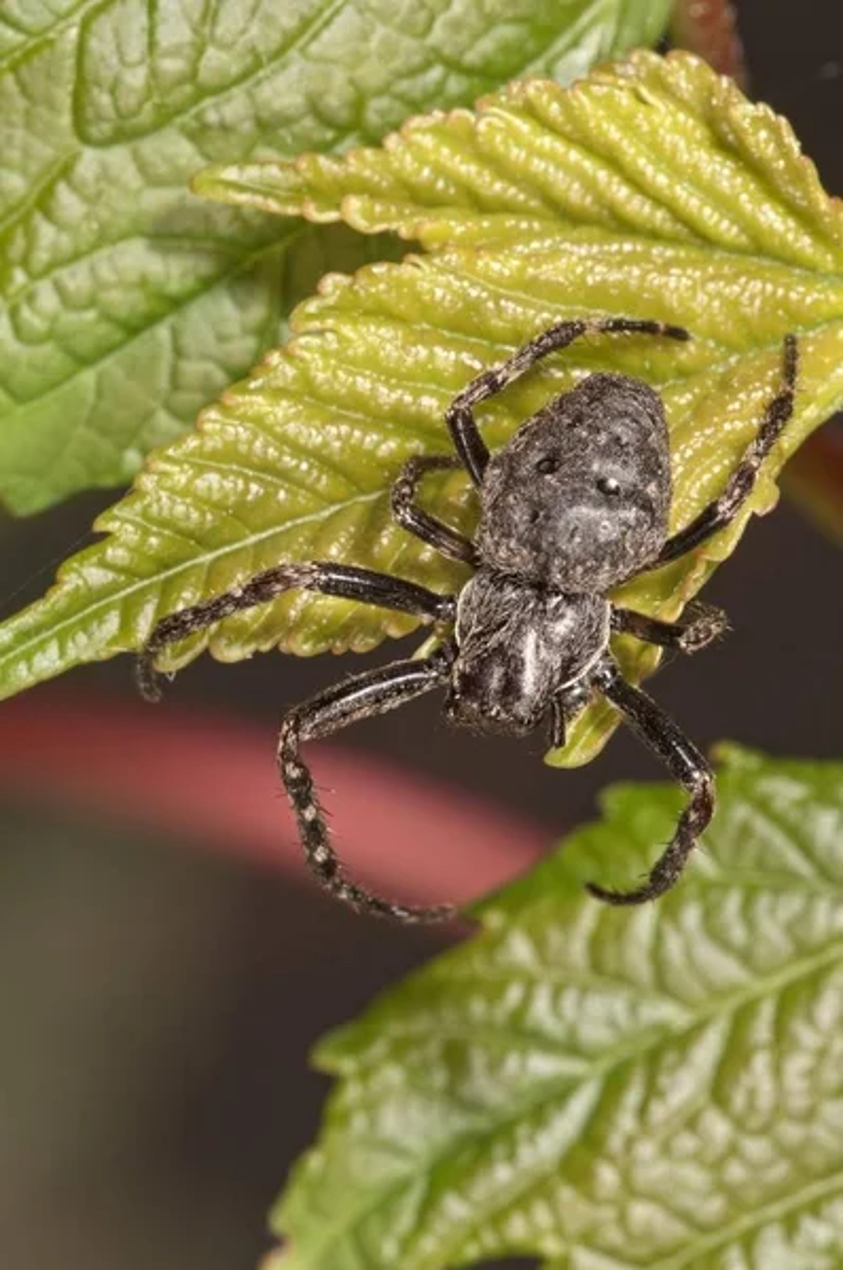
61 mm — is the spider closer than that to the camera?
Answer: no
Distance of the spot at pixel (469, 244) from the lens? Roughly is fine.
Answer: The camera sees the spot at pixel (469, 244) at a depth of 99 mm.
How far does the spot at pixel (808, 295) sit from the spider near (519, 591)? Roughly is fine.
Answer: A string stretched from the spider near (519, 591) to the spot at pixel (808, 295) would measure 26 mm.
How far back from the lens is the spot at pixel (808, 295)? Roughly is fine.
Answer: The camera sees the spot at pixel (808, 295) at a depth of 102 mm.
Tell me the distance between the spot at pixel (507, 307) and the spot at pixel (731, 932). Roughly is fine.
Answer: Measured in 3D, the distance from the spot at pixel (507, 307) to the spot at pixel (731, 932) is 32 mm.
